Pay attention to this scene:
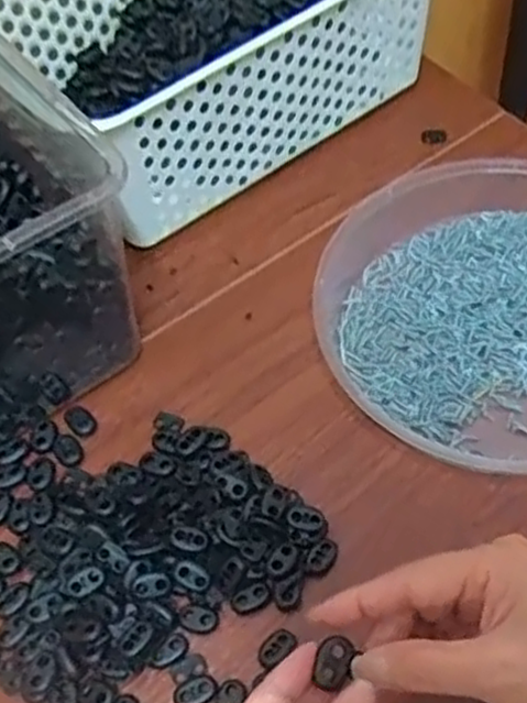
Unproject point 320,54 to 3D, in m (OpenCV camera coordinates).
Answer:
(0.041, -0.193, 0.577)

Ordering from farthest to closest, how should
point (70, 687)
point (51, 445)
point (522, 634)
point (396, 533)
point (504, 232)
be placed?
point (504, 232) > point (51, 445) > point (396, 533) > point (70, 687) > point (522, 634)

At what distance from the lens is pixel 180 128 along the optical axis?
0.537m

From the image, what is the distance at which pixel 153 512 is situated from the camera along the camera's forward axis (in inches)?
17.88

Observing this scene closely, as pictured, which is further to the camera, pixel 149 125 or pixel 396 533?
pixel 149 125

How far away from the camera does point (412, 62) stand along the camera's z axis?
2.139ft

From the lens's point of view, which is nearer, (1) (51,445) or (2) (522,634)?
(2) (522,634)

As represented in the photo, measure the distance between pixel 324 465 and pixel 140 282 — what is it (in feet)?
0.610

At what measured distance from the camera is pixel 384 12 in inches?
23.28

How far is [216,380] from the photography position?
53.2 centimetres

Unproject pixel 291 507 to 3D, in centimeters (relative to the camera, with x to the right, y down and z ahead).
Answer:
(1.5, 8.6, 44.5)

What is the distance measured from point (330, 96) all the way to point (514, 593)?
42.4 cm

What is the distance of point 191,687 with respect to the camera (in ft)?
1.314

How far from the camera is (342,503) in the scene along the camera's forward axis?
1.513 feet

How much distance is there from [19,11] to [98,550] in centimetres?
40.7

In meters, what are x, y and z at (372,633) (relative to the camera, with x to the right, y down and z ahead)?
(0.043, 0.113, 0.313)

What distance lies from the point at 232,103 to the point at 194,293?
12.1 centimetres

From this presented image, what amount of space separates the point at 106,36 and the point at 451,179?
29.8 cm

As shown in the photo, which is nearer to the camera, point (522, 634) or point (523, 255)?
point (522, 634)

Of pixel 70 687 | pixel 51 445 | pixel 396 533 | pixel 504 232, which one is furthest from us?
pixel 504 232

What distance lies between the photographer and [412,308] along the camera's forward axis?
0.532m

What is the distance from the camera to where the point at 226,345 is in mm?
546

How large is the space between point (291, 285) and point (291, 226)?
0.220 feet
